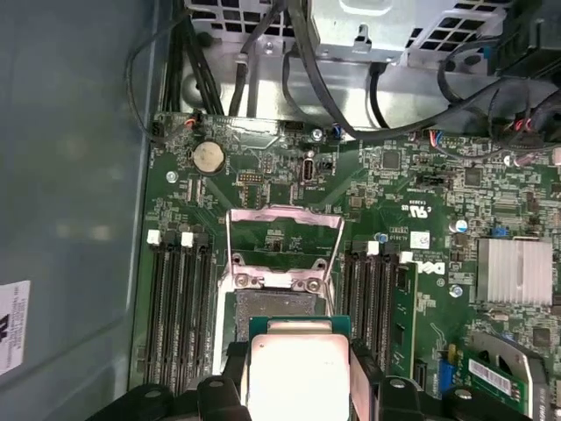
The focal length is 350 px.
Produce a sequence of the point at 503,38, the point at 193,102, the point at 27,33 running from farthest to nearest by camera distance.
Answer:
the point at 193,102 > the point at 503,38 > the point at 27,33

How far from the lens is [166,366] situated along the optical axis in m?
0.22

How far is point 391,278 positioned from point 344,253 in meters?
0.03

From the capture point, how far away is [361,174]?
0.24 m

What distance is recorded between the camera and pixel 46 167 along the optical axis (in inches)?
4.92

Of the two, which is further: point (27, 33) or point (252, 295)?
point (252, 295)

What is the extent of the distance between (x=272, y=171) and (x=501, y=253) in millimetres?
159

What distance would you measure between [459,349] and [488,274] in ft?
0.17

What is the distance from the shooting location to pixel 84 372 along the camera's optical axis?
16.8 centimetres

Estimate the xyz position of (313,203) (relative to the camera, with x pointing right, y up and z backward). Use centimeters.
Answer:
(2.3, 0.7, -23.3)

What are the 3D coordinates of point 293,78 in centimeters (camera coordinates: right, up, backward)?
(1.1, 9.9, -25.3)

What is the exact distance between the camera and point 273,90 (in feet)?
0.82

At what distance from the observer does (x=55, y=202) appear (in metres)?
0.13

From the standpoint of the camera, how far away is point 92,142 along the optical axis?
160mm

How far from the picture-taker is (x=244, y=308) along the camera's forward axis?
22.3cm

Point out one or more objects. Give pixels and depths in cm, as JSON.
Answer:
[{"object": "small square black socket", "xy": [278, 308], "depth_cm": 22.4}, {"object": "flat square silver-grey metal chip", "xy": [293, 386], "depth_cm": 14.6}]

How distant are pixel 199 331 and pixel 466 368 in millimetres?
164

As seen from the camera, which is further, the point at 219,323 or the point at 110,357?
the point at 219,323
